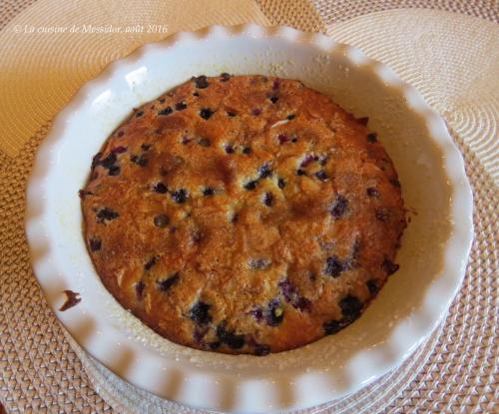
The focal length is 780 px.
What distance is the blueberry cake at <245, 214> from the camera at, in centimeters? 48.6 centimeters
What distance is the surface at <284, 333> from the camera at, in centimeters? 46.1 centimeters
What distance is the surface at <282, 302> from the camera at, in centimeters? 46.8 centimeters
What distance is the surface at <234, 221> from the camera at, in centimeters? 48.8 centimeters
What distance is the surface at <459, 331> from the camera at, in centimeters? 50.1 centimeters
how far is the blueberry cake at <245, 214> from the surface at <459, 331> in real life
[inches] 6.2 inches
